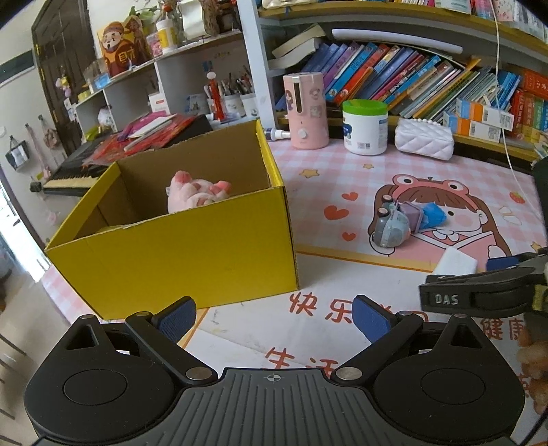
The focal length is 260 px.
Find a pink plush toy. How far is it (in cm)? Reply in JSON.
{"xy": [195, 192], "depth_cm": 29.6}
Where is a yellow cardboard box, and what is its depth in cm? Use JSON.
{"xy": [192, 247], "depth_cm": 19.4}
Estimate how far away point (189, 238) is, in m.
0.19
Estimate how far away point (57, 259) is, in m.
0.18
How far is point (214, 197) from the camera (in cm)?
29.8
